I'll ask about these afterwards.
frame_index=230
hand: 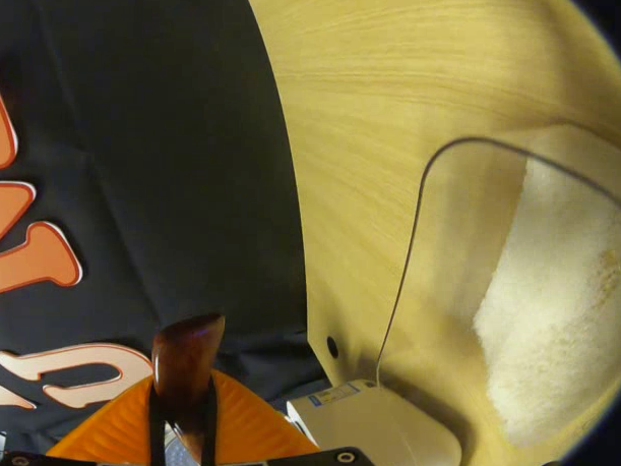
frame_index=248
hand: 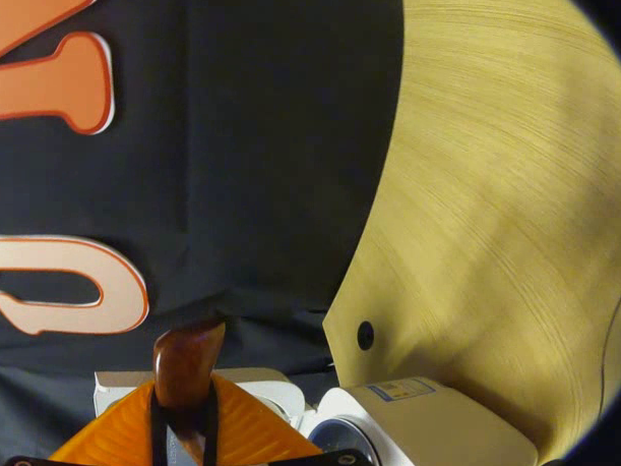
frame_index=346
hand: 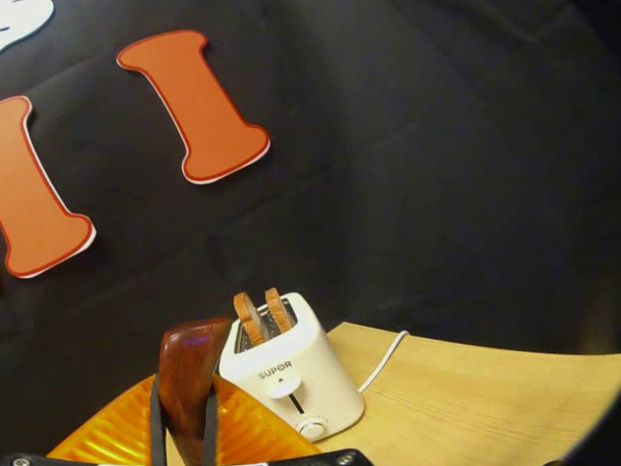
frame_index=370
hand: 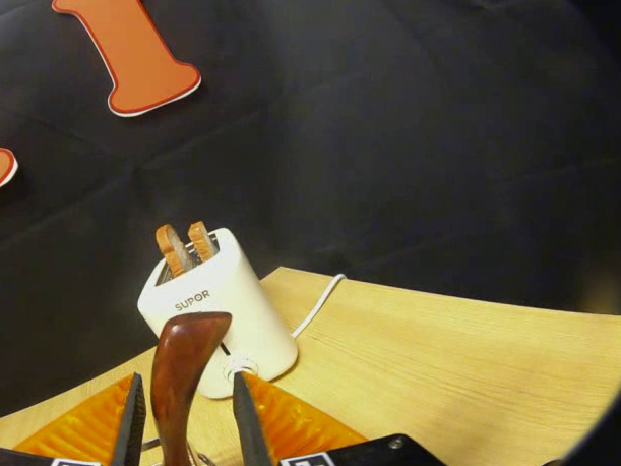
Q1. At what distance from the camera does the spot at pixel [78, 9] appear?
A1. About 10.8 in

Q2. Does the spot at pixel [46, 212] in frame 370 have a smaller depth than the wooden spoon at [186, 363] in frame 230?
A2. Nope

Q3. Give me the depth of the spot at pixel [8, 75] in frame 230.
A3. About 7.6 in

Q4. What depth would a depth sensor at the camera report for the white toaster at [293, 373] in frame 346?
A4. About 10.9 in

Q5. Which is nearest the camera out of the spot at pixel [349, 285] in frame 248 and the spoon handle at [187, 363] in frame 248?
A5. The spoon handle at [187, 363] in frame 248

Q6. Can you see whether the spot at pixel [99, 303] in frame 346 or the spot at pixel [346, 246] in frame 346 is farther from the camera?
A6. The spot at pixel [346, 246] in frame 346

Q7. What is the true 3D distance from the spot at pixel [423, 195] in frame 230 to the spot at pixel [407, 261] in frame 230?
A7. About 3.7 in

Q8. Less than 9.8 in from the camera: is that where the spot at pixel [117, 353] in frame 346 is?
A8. Nope

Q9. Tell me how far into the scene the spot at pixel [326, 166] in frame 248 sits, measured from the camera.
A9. About 15.4 in

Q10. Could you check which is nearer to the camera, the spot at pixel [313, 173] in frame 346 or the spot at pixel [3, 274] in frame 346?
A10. The spot at pixel [3, 274] in frame 346

